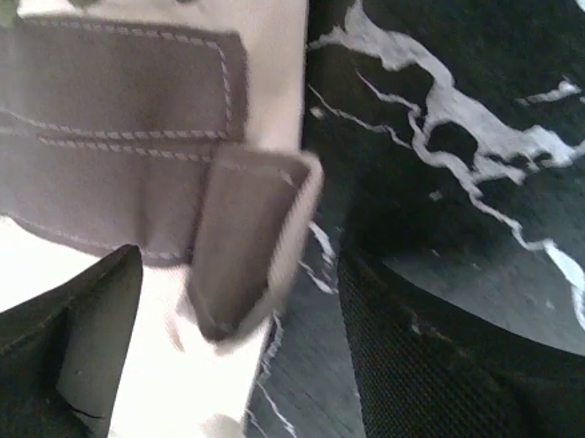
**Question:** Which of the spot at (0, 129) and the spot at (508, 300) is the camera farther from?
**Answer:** spot at (0, 129)

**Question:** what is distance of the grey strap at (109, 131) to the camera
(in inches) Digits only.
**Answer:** 6

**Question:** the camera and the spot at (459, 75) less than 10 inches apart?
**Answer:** yes

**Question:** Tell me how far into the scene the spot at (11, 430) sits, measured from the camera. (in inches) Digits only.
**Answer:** 3

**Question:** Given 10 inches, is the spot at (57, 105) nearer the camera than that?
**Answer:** yes

